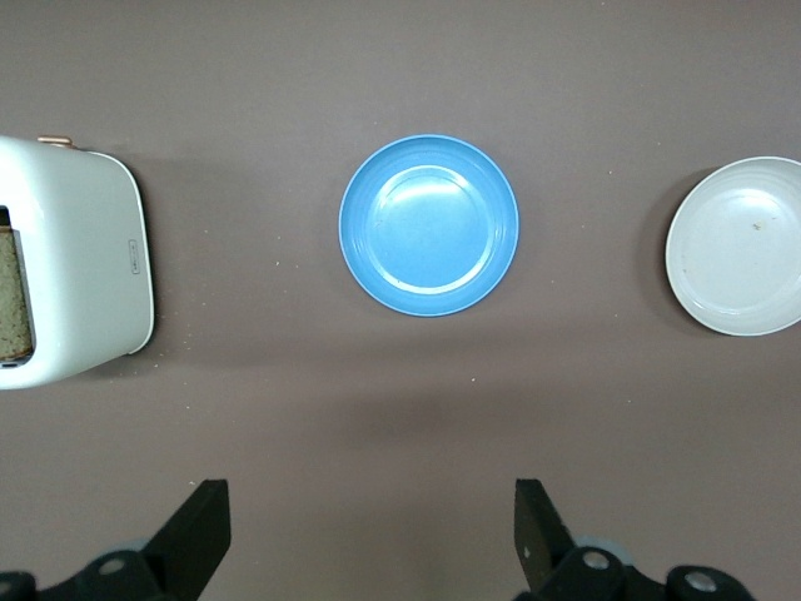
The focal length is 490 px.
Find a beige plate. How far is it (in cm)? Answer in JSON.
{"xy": [739, 247], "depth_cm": 54.2}
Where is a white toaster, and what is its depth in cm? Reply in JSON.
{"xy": [74, 274], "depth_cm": 43.6}
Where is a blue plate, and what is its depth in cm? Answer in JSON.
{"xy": [429, 226], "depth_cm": 55.1}
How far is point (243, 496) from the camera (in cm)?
61.7
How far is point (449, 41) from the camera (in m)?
0.53
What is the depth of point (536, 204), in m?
0.55
